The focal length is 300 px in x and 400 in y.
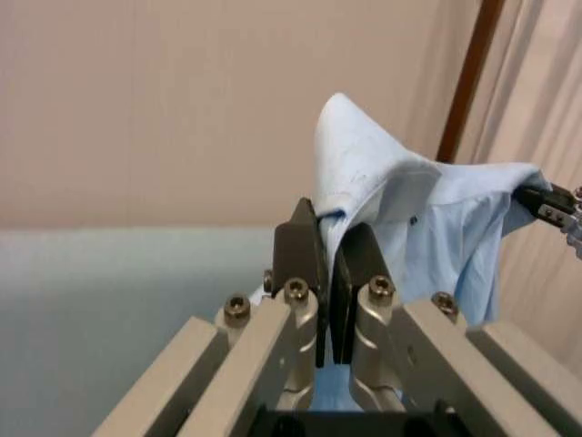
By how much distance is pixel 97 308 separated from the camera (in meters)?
0.434

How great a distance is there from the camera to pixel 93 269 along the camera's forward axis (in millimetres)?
443

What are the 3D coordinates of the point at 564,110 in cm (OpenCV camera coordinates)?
(75.4, -22.6, 80.3)

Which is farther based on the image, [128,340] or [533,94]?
[533,94]

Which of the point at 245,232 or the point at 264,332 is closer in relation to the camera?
the point at 264,332

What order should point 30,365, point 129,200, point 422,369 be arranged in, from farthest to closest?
point 129,200, point 30,365, point 422,369

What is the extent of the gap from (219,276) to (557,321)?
974mm

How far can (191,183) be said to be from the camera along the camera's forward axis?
24.34 inches

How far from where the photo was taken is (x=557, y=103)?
0.813 meters

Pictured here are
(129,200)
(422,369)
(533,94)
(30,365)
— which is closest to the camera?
(422,369)

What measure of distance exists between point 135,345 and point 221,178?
0.954 ft

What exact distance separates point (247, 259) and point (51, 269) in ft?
0.998

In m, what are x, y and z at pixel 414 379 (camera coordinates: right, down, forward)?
(0.033, 0.031, 0.077)

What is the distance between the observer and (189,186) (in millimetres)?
617

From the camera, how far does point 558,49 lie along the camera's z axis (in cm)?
80.8

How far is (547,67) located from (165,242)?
1.047m

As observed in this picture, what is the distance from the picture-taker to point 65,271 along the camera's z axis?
1.399ft

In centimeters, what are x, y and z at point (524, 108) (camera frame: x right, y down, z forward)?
(69.2, -24.6, 86.1)

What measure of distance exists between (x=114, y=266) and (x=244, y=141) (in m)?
0.316

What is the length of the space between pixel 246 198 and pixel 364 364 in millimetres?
583

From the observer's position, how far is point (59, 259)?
1.426ft

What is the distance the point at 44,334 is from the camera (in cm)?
40.2

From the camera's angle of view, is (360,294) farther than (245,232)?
No
